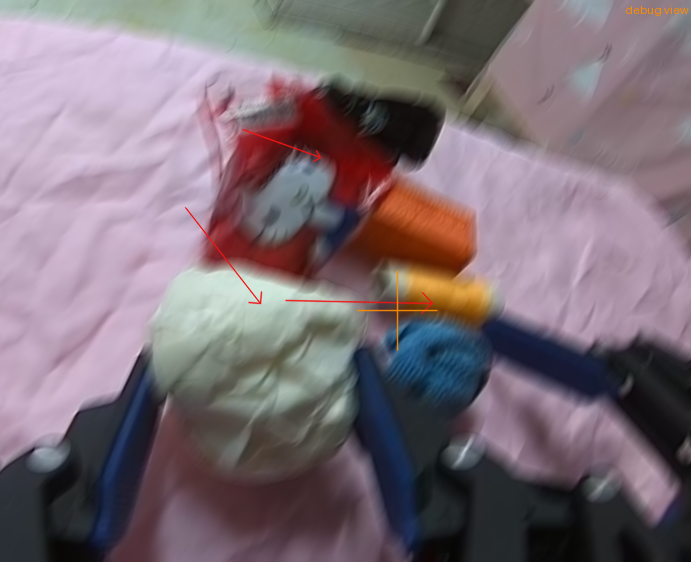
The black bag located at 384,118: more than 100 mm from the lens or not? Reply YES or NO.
YES
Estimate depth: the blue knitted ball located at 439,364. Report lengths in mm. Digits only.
154
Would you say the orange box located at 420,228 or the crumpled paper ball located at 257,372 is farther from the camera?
orange box
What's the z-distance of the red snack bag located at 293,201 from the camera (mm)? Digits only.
147
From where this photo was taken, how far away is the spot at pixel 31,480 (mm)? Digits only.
64
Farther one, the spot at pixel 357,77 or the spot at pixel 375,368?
spot at pixel 357,77
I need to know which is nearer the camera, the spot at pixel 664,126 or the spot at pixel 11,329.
spot at pixel 11,329
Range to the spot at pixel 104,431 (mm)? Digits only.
82
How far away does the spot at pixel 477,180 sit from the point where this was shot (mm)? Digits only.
270
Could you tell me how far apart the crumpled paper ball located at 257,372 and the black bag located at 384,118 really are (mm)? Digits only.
132
